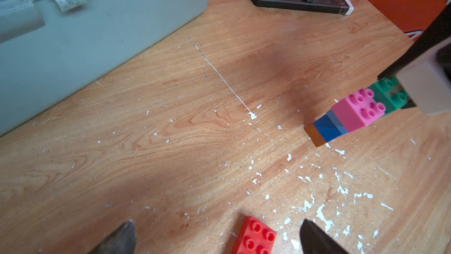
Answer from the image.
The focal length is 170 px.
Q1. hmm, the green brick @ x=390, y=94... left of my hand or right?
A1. right

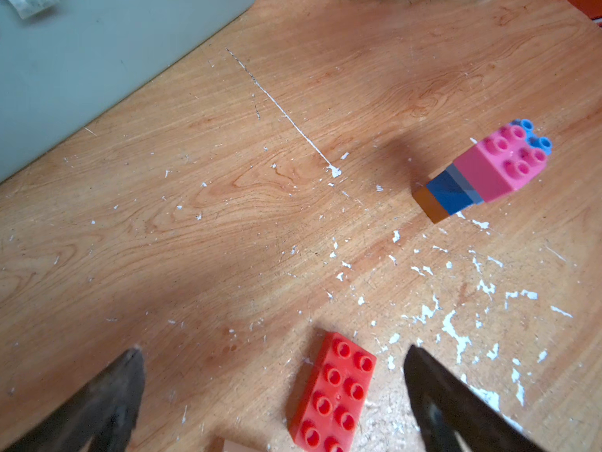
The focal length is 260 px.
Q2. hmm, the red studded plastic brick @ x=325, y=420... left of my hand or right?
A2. right

